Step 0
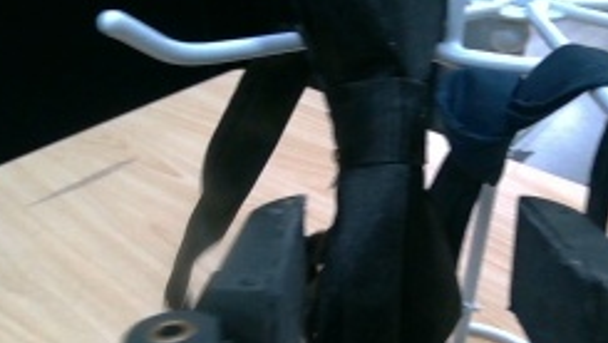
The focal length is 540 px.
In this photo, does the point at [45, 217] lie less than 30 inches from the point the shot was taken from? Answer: Yes.
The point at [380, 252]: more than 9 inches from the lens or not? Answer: No.
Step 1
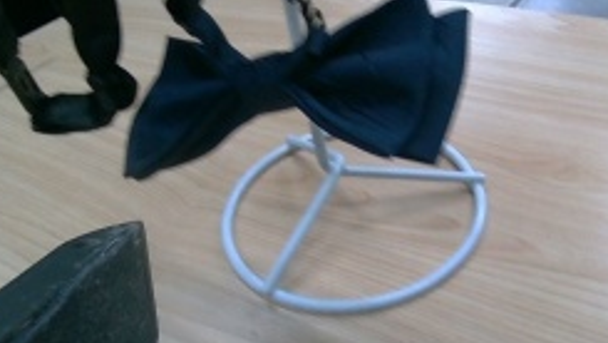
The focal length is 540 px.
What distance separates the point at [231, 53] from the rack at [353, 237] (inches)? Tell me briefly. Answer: I get 4.9 inches.
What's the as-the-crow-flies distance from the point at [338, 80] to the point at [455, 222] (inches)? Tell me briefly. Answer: Estimated: 5.2 inches.
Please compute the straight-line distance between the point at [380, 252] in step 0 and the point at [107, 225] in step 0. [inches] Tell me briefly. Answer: 13.2 inches or so.
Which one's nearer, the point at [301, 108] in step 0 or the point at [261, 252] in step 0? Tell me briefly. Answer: Closer: the point at [261, 252] in step 0
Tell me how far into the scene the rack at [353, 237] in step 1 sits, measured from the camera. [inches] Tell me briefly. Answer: It's about 10.4 inches away.
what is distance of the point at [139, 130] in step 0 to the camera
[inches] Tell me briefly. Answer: Looks like 20.0 inches.
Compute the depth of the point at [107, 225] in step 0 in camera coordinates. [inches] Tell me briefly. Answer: The depth is 15.5 inches.
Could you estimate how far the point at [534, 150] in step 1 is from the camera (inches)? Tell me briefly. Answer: The camera is 11.4 inches from the point at [534, 150] in step 1.
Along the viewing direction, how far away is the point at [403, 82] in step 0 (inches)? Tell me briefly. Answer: 3.8 inches from the camera.
